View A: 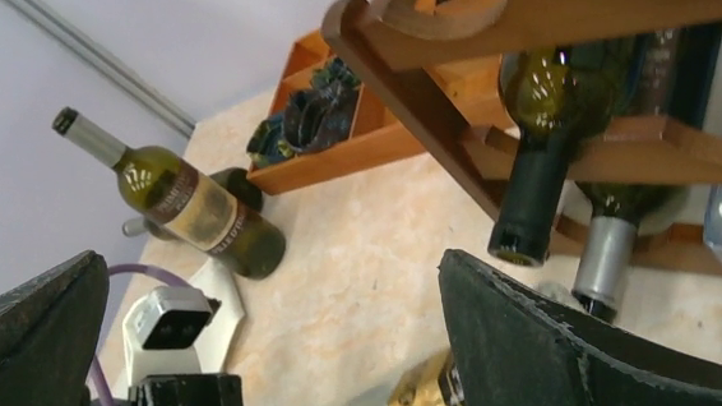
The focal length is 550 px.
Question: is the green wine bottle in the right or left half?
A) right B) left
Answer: A

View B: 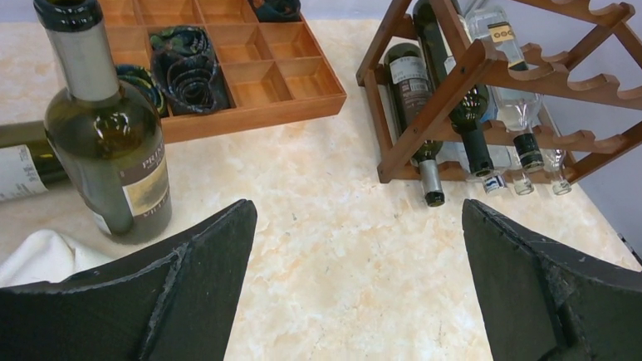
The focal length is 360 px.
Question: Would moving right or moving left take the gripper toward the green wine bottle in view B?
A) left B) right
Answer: A

